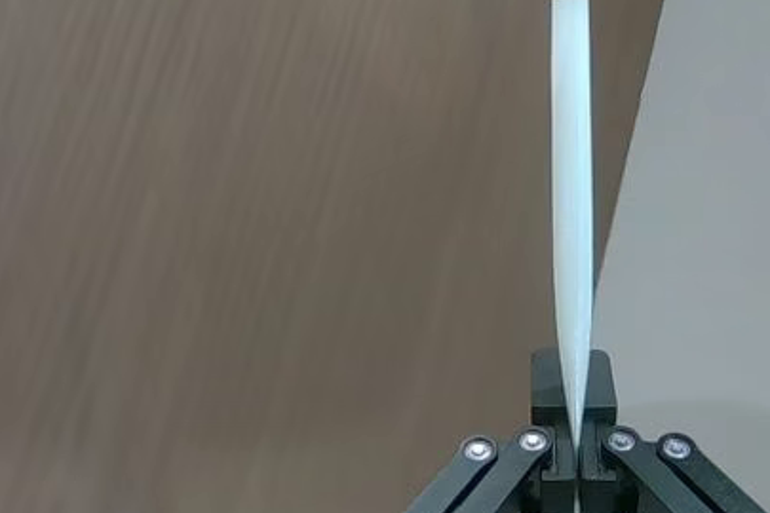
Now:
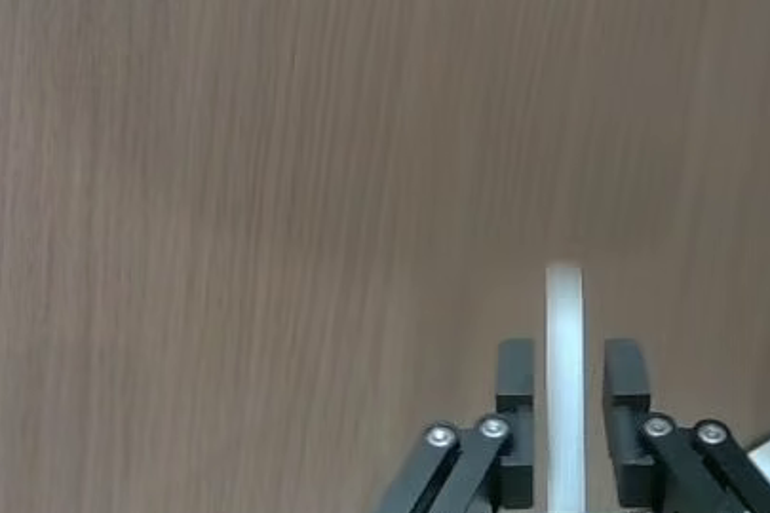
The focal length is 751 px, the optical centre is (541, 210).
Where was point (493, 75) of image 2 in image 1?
[190, 236]
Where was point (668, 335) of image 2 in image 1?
[352, 498]
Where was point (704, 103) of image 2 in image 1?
[416, 279]
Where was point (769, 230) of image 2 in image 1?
[473, 401]
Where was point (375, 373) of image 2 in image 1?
out of view
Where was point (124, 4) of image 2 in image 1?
out of view
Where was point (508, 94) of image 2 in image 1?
[203, 255]
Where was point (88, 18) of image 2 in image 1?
out of view
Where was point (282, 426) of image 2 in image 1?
out of view
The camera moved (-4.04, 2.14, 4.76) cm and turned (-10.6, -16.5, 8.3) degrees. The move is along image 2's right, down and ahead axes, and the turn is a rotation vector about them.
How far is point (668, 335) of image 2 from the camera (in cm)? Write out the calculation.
Match in image 1: (352, 498)
Lens distortion: small
Corrected for the turn = (352, 498) rotated by (10.6, 16.5, -8.3) degrees = (606, 350)
Parallax in x = 606 − 668 = -62 px
Pixels from centre = 606 − 541 = 65 px
Depth = (focal length × move right − pixels from centre × move ahead) ÷ parallax = (751 × (-4.04) − 65 × 4.76) ÷ (-62) = (-3034.04 − 309.4) ÷ (-62) = -3343.44 ÷ (-62) = 53.9 cm
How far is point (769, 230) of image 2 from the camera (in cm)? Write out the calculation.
Match in image 1: (473, 401)
Lens distortion: small
Corrected for the turn = (473, 401) rotated by (10.6, 16.5, -8.3) degrees = (708, 252)
Parallax in x = 708 − 769 = -61 px
Pixels from centre = 708 − 541 = 167 px
Depth = (focal length × move right − pixels from centre × move ahead) ÷ parallax = (751 × (-4.04) − 167 × 4.76) ÷ (-61) = (-3034.04 − 794.92) ÷ (-61) = -3828.96 ÷ (-61) = 62.8 cm
